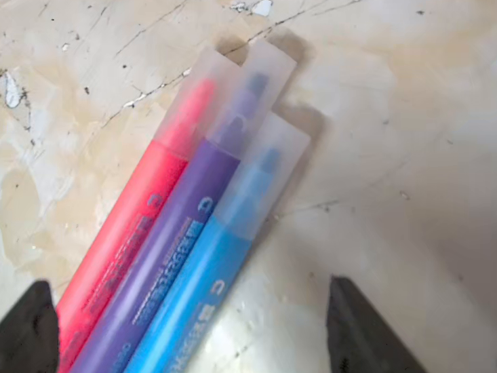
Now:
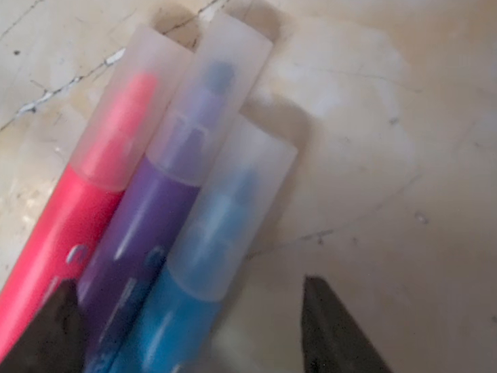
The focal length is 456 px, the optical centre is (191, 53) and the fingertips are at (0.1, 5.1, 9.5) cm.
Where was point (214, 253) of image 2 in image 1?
[247, 205]
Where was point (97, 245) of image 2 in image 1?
[168, 196]
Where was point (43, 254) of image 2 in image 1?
[131, 201]
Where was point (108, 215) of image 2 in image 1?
[177, 176]
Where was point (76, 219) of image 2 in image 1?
[155, 177]
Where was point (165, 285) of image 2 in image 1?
[213, 224]
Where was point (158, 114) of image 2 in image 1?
[214, 108]
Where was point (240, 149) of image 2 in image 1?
[268, 133]
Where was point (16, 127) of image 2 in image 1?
[121, 117]
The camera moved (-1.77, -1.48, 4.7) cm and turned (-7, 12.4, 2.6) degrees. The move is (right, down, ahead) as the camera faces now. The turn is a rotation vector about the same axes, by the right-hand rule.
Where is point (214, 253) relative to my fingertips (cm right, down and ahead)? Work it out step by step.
In image 1: (247, 205)
Lens distortion: small
With the camera's turn undone = (247, 205) rotated by (7, -12.4, -2.6) degrees = (153, 144)
Parallax in y = 144 − 253 = -109 px
Pixels from centre = 144 − 53 = 91 px
Depth = (focal length × move down − pixels from centre × move ahead) ÷ parallax = (456 × (-1.48) − 91 × 4.7) ÷ (-109) = (-674.88 − 427.7) ÷ (-109) = -1102.58 ÷ (-109) = 10.1 cm
Right of the camera ≈ 0.5 cm
Down from the camera ≈ 4.1 cm
Offset = (right, down, depth) − fingertips = (0.5, 4.1, 10.1) − (0.1, 5.1, 9.5) = (0.4, -1.0, 0.6) cm
Would closing now pinch that exact spot? maybe
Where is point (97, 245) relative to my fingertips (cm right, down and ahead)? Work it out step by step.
In image 1: (168, 196)
Lens distortion: small
With the camera's turn undone = (168, 196) rotated by (7, -12.4, -2.6) degrees = (74, 143)
Parallax in y = 143 − 245 = -102 px
Pixels from centre = 143 − 53 = 90 px
Depth = (focal length × move down − pixels from centre × move ahead) ÷ parallax = (456 × (-1.48) − 90 × 4.7) ÷ (-102) = (-674.88 − 423) ÷ (-102) = -1097.88 ÷ (-102) = 10.8 cm
Right of the camera ≈ -2.2 cm
Down from the camera ≈ 4.2 cm
Offset = (right, down, depth) − fingertips = (-2.2, 4.2, 10.8) − (0.1, 5.1, 9.5) = (-2.3, -0.9, 1.3) cm
Would closing now pinch that exact spot? maybe
